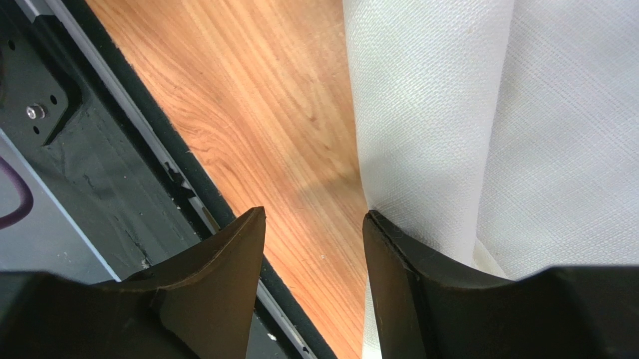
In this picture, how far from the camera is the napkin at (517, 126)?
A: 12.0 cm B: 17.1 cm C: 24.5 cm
A
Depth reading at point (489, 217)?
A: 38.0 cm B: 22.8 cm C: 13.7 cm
C
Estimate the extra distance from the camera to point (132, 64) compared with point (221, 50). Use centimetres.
2.7 cm
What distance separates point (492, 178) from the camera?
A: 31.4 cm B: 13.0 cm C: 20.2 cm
B
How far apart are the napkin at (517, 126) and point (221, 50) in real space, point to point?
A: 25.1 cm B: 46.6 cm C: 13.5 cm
C
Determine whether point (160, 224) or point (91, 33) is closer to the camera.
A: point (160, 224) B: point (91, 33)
B
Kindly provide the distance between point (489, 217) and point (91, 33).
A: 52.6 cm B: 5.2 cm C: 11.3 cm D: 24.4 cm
D
